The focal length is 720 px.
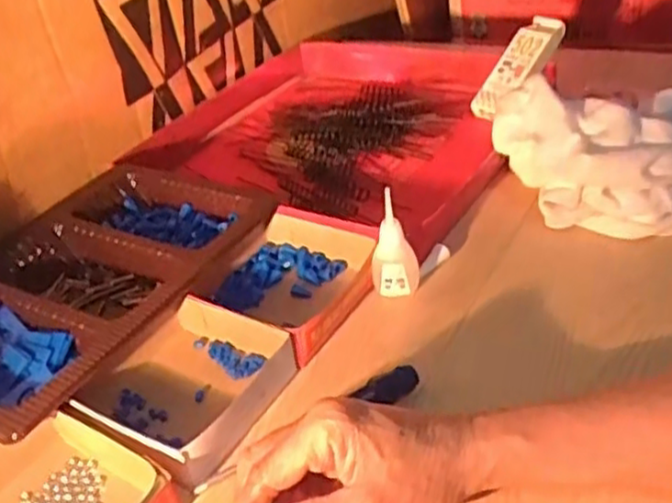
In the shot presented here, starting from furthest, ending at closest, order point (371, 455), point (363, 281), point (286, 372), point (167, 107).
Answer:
point (167, 107) > point (363, 281) > point (286, 372) > point (371, 455)

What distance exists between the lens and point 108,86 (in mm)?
668

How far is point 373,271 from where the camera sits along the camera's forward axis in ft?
1.815

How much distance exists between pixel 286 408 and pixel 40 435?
16.6 cm

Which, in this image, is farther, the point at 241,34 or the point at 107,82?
the point at 241,34

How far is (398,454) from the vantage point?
0.370 m

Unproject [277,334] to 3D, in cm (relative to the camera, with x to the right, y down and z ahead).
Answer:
(-4.0, 5.7, 49.2)

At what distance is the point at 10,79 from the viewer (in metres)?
0.572

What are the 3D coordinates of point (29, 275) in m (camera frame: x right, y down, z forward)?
(-0.254, 0.020, 0.597)

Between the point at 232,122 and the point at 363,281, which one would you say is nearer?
the point at 363,281

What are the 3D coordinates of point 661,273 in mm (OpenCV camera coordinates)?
(270, 19, 597)

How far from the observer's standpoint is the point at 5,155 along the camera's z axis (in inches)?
23.14

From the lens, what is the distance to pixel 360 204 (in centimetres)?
64.5

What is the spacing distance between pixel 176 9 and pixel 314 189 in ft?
0.777

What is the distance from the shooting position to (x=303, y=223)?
58.6cm

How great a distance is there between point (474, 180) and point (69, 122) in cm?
37.6

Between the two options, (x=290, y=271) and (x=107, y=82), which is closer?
(x=290, y=271)

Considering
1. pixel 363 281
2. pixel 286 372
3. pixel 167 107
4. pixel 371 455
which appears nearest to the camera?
pixel 371 455

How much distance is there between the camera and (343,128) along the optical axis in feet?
2.385

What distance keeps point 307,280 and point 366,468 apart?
231 mm

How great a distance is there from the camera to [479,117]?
0.753 m

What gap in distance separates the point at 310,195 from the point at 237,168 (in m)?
0.108

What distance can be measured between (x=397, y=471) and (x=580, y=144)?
1.126ft
